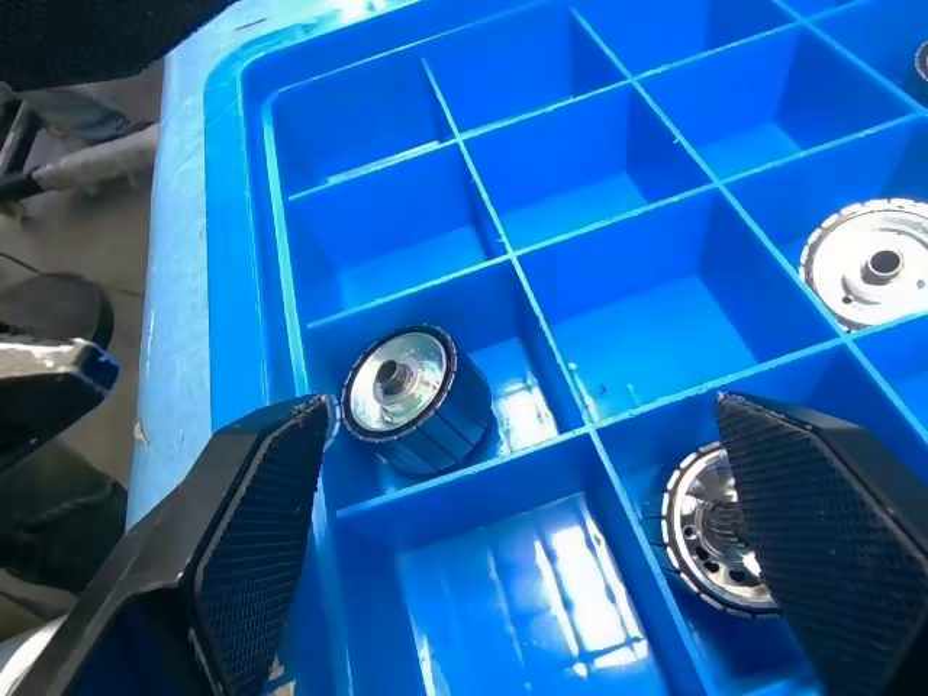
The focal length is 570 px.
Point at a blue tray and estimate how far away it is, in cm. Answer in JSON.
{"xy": [587, 187], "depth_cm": 19.7}
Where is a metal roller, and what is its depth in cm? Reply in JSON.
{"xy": [416, 402], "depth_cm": 13.7}
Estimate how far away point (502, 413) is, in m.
0.160
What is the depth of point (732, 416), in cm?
9.8
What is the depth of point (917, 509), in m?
0.064
